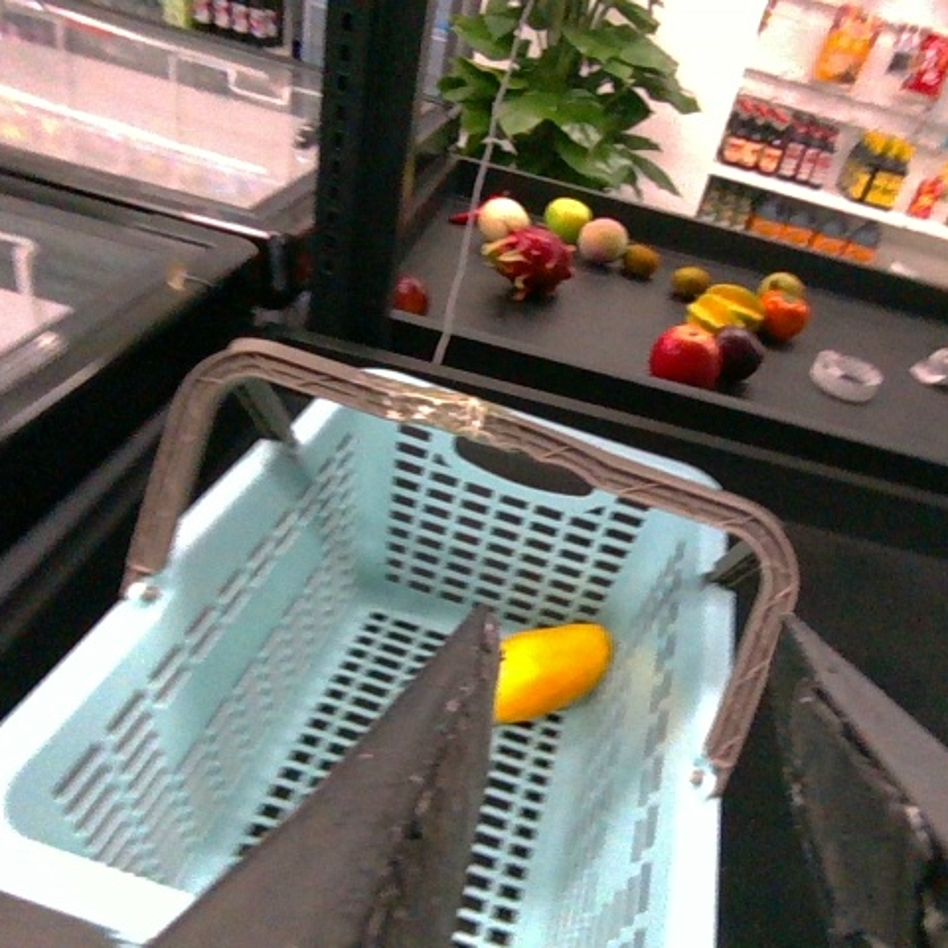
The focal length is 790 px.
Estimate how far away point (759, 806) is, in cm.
8.1
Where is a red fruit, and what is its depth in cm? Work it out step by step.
Location: (684, 354)
Endpoints: (653, 347), (721, 361)
Apparent size = √((721 - 653)² + (361 - 347)²) = 69 px
True size ≈ 9.4 cm
Depth = focal length × true size / apparent size = 790 × 9.4 / 69 = 107.6 cm
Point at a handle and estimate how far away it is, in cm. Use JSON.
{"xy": [253, 364], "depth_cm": 34.0}
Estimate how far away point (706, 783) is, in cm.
35.2
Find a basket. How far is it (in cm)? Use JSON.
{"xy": [324, 567], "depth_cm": 56.1}
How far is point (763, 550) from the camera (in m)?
0.33
